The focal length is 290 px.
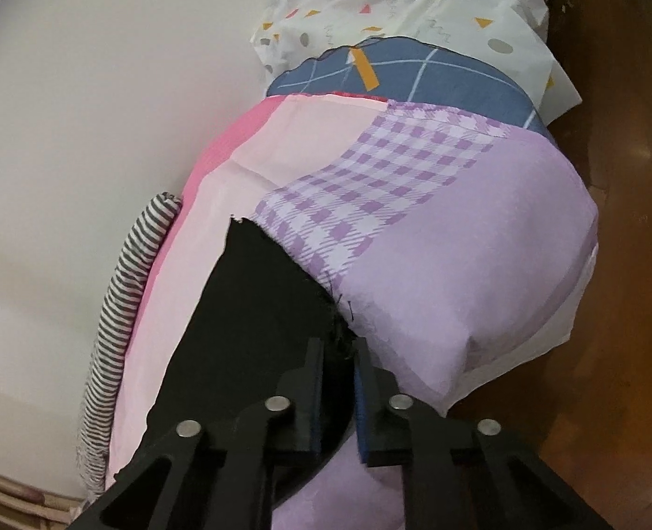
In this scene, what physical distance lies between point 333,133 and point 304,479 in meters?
0.29

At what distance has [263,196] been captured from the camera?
243 millimetres

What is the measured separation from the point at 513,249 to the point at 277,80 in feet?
1.86

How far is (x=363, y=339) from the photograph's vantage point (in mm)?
111

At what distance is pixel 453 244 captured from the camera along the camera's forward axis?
122mm

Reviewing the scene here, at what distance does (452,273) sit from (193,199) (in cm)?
43.6

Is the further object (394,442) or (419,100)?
(419,100)

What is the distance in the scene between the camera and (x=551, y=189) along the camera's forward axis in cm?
12.9

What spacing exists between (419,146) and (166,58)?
581 mm

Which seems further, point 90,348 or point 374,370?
point 90,348

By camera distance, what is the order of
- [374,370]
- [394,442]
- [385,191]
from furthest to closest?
1. [385,191]
2. [374,370]
3. [394,442]

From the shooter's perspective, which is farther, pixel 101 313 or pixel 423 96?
pixel 101 313

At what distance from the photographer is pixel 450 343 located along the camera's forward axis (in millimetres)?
98

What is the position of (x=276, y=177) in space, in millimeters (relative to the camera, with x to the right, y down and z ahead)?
(-50, -88, 281)

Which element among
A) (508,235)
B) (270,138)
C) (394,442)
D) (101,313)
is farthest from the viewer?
(101,313)

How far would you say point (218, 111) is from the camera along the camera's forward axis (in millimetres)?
546

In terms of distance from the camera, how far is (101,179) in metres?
0.46

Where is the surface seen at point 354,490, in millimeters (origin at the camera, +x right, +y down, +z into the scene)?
(12, 96, 96)

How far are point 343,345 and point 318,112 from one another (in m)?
0.29

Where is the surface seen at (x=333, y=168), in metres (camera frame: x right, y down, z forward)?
(0.006, -0.084, 0.244)

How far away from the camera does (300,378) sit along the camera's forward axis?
9.4 cm

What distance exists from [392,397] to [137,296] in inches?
21.90

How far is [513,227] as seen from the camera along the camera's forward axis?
4.69 inches
